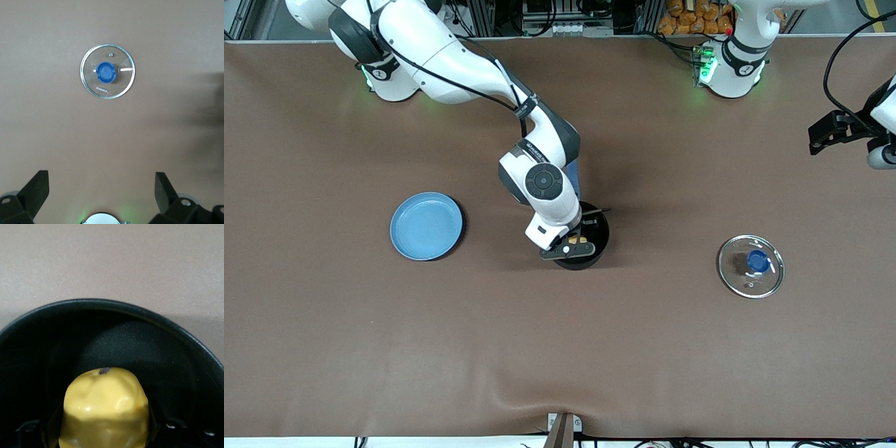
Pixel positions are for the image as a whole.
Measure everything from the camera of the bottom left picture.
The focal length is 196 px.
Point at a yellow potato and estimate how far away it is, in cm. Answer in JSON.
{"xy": [105, 407], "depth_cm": 13.0}
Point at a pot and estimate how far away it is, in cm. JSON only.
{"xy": [107, 306], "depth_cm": 10.0}
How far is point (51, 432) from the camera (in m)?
0.123
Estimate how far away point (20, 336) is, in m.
0.125
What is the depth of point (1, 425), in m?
0.146
